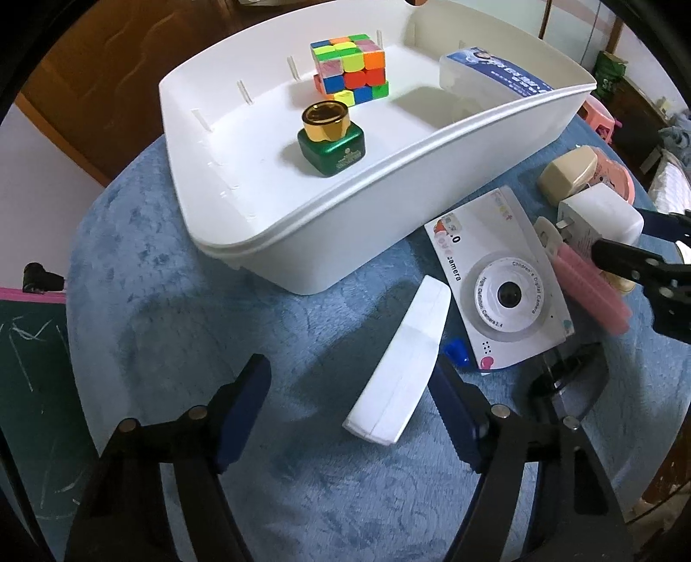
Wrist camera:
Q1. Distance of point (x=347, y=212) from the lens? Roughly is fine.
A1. Maybe 9 centimeters.

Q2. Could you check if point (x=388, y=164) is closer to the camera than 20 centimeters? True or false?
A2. true

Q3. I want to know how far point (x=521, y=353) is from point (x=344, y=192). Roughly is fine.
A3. My estimate is 11 centimeters.

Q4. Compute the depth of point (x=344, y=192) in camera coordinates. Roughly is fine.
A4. Approximately 7 centimeters.

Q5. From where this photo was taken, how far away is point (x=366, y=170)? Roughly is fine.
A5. 7 centimeters.

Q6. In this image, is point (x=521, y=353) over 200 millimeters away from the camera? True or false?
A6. false

